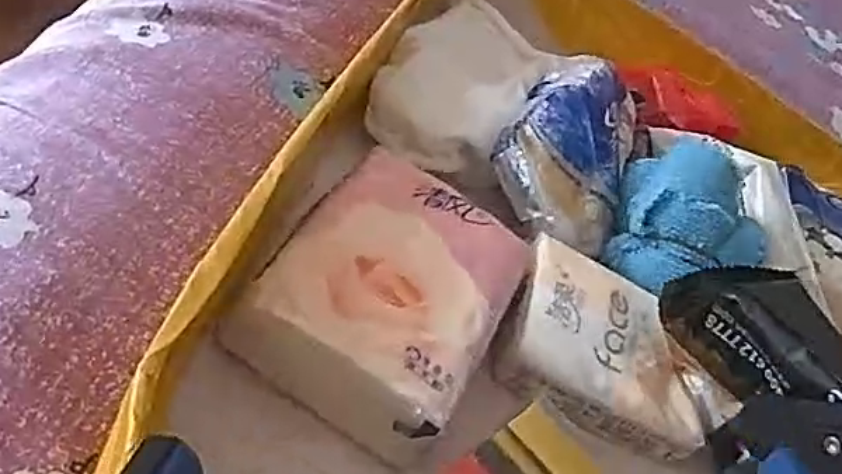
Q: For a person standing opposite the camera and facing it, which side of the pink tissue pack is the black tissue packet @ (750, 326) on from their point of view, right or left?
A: Left.
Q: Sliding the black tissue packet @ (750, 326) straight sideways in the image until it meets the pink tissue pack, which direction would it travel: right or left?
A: Left.
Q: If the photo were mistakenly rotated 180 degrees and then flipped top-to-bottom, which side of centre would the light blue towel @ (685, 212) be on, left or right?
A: Left.
